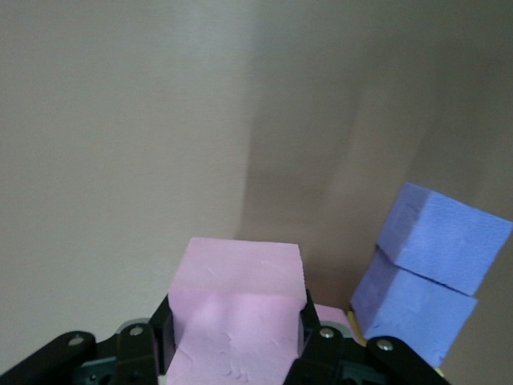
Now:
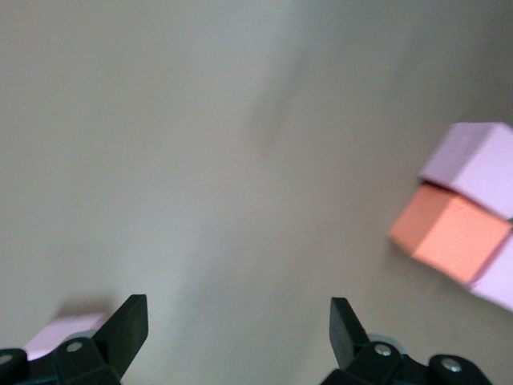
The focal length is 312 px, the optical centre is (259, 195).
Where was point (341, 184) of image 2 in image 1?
[125, 298]
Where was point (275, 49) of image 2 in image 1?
[2, 177]
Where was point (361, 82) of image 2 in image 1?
[104, 190]
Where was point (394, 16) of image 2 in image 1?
[114, 115]
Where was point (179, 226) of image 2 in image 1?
out of view
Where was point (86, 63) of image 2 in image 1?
out of view
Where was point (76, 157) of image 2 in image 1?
out of view
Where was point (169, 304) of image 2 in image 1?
out of view
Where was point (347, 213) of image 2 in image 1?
hidden
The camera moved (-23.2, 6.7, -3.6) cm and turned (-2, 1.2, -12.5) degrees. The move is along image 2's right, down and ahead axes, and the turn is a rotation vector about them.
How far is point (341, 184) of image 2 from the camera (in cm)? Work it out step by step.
Same point in image 1: (125, 298)
Lens distortion: small
Without the rotation = (125, 298) rotated by (2, -1.2, 12.5) degrees = (100, 255)
Parallax in x = 100 - 341 = -241 px
Pixels from centre = 100 - 259 = -159 px
Depth = (focal length * move right - pixels from centre * move ahead) / parallax = (312 * (-23.2) - (-159) * (-3.6)) / (-241) = (-7238.4 - 572.4) / (-241) = -7810.8 / (-241) = 32.4 cm
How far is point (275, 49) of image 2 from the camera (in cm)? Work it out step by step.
Same point in image 1: (2, 177)
Lens distortion: small
Without the rotation = (2, 177) rotated by (2, -1.2, 12.5) degrees = (1, 108)
Parallax in x = 1 - 275 = -274 px
Pixels from centre = 1 - 259 = -258 px
Depth = (focal length * move right - pixels from centre * move ahead) / parallax = (312 * (-23.2) - (-258) * (-3.6)) / (-274) = (-7238.4 - 928.8) / (-274) = -8167.2 / (-274) = 29.8 cm
